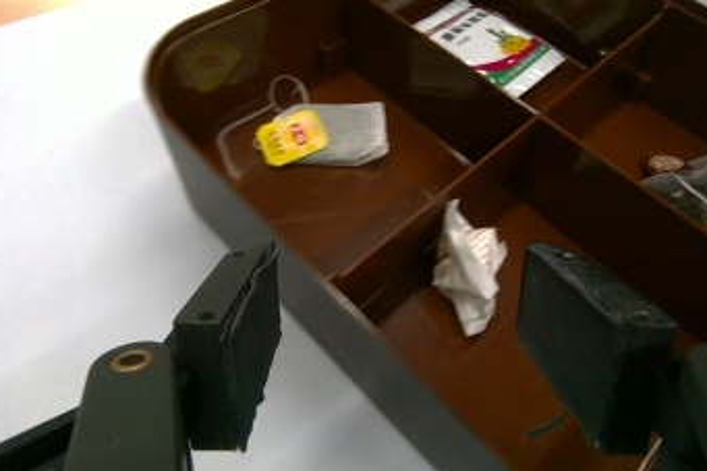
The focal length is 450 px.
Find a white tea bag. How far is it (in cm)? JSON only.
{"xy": [471, 252], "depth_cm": 16.8}
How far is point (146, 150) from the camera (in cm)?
22.8
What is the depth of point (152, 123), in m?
0.238
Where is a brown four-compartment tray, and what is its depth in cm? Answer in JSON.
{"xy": [676, 86], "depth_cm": 25.2}
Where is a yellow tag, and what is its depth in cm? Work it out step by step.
Position in the image: (291, 137)
Endpoints: (261, 150), (320, 124)
Size in the image = sqrt((320 - 261)^2 + (150 - 124)^2) = 64 px
Physical size ≈ 3.3 cm
Distance from the camera = focal length * physical size / size in the image = 450 * 3.3 / 64 = 23.2 cm
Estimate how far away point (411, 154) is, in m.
0.236
